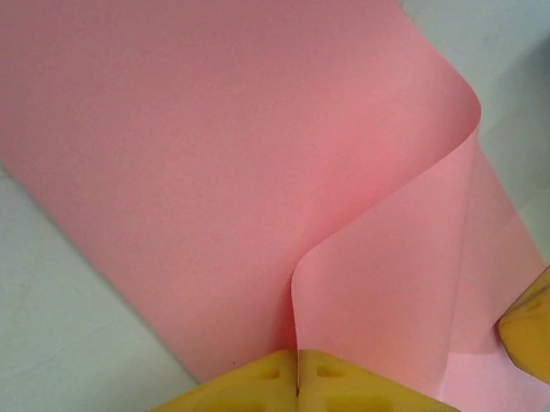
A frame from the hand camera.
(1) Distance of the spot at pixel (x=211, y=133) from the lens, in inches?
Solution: Roughly 3.8in.
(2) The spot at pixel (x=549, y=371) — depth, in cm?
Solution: Roughly 10.7cm.
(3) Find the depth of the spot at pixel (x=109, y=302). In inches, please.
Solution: Roughly 3.5in.
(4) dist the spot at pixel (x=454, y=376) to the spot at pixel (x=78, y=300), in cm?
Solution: Roughly 10.2cm.
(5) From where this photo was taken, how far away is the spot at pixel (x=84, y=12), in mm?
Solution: Roughly 87mm.
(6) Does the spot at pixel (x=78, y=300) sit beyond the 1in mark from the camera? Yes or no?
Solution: Yes.
